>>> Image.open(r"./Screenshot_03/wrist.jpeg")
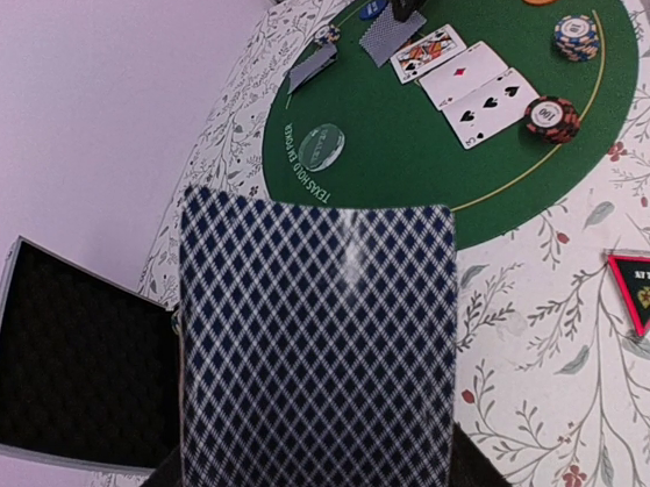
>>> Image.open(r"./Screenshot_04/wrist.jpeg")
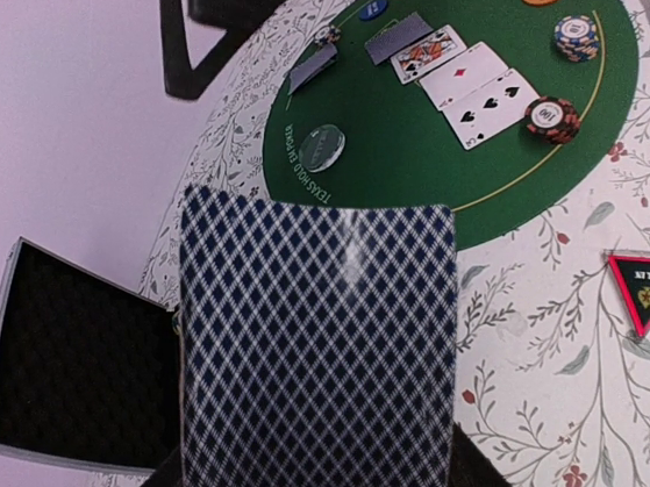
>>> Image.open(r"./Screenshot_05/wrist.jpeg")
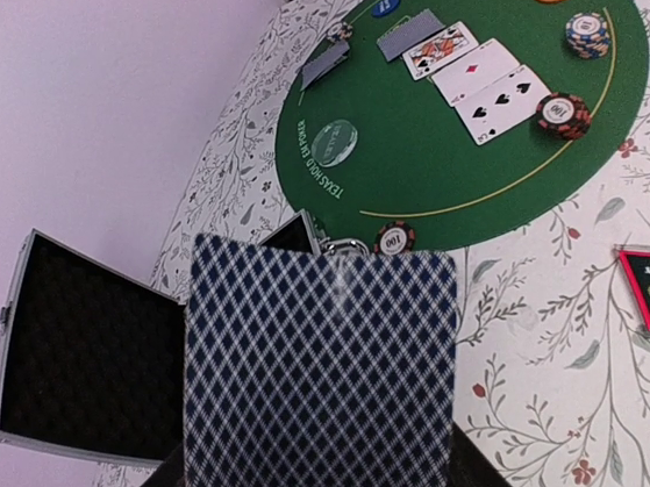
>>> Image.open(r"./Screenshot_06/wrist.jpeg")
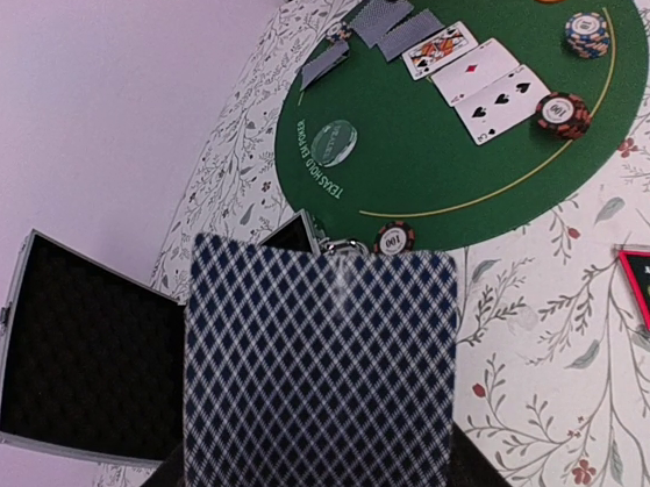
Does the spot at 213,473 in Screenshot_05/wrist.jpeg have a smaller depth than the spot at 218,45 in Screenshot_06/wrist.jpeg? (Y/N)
Y.
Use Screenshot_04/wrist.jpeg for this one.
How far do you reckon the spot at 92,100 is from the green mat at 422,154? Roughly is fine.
51 cm.
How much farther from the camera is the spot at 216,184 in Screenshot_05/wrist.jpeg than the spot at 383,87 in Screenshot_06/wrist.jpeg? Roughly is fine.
16 cm.
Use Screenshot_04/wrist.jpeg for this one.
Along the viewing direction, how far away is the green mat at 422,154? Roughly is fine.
36 cm.
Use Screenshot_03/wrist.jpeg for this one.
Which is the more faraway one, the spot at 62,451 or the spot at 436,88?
The spot at 436,88.
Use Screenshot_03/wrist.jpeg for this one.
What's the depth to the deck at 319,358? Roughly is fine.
7 cm.
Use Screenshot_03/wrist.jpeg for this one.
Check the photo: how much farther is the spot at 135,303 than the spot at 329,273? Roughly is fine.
34 cm.
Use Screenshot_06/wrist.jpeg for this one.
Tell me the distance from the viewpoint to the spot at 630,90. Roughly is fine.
25 cm.
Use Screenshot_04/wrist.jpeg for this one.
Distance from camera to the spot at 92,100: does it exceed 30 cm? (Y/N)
Y.
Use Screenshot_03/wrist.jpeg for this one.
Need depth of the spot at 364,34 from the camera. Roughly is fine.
50 cm.
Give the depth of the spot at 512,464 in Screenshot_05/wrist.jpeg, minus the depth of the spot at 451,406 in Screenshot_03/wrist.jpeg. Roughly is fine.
15 cm.
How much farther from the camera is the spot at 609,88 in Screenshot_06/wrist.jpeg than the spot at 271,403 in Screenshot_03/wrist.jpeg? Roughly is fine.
19 cm.
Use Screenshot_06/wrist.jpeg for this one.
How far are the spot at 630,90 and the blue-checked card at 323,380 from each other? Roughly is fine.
35 cm.
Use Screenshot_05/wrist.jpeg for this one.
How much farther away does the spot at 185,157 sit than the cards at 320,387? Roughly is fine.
59 cm.
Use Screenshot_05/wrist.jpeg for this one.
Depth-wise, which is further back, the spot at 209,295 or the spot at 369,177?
The spot at 369,177.
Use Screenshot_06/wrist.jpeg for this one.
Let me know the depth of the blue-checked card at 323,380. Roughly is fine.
7 cm.
